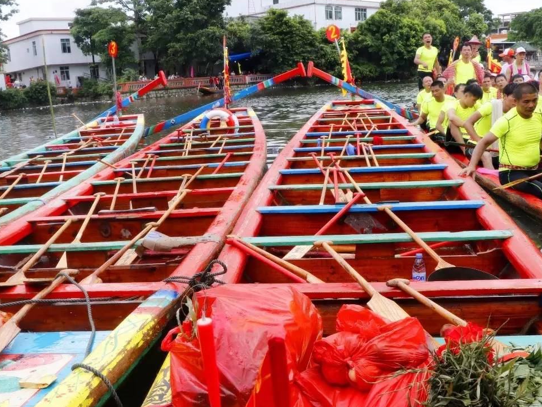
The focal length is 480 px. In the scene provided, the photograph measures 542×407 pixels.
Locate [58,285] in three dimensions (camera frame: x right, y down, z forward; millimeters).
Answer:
(-1279, 495, 2795)

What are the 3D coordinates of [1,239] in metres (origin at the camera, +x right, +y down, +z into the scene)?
(-2.15, 0.29, 3.69)

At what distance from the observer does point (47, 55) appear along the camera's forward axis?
1512 inches

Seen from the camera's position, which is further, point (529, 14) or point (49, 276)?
point (529, 14)

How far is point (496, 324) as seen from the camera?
2.52 meters

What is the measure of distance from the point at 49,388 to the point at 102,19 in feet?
120

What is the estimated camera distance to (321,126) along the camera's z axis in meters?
8.89

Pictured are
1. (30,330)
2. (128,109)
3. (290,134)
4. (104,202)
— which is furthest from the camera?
(128,109)

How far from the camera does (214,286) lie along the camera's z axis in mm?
2316

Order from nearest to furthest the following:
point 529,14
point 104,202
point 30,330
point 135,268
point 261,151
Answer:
point 30,330 → point 135,268 → point 104,202 → point 261,151 → point 529,14

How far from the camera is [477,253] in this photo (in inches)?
140

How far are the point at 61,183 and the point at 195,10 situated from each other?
1156 inches

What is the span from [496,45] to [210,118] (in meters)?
52.2

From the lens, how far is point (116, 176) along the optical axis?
19.4ft

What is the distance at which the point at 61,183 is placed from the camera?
5.53 metres

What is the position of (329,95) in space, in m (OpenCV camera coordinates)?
(3.23, -6.06, 27.14)

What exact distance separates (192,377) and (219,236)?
1.98m

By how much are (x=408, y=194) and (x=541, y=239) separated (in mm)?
1507

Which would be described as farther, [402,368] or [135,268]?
[135,268]

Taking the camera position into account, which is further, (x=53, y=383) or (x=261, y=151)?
(x=261, y=151)

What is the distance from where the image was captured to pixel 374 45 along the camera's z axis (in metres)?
36.9

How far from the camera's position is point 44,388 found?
2.08m

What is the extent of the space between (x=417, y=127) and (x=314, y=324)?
7.24m
